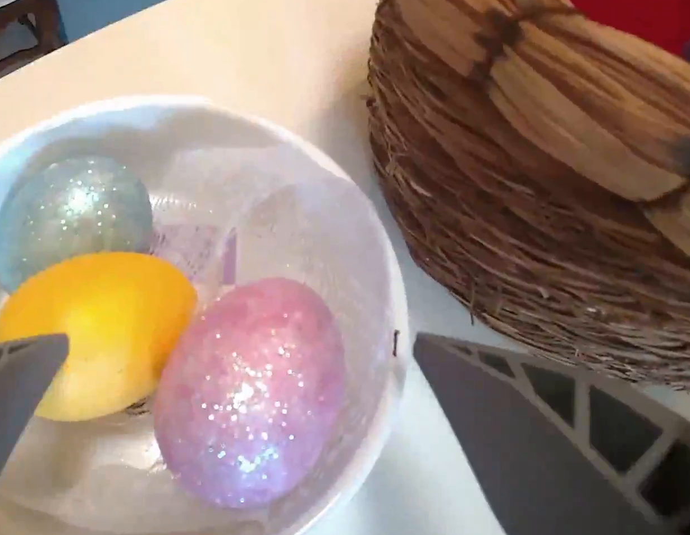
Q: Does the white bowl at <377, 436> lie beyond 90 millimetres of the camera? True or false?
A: true
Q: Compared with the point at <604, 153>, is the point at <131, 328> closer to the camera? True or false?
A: false
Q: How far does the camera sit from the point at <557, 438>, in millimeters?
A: 79 millimetres
